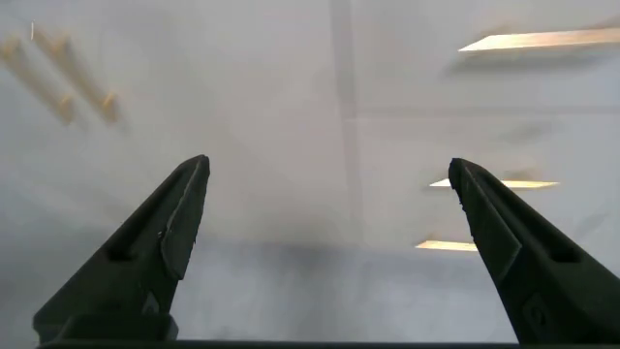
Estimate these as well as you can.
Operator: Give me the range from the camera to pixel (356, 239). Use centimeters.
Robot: About 73.7 cm.
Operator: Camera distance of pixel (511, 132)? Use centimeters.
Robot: About 42.6 cm.
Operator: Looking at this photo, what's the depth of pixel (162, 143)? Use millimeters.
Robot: About 543 mm.
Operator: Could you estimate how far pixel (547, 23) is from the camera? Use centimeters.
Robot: About 31.1 cm.
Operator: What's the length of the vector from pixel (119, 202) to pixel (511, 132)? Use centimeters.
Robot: About 79.4 cm.
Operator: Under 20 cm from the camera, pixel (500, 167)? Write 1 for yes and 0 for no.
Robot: 0
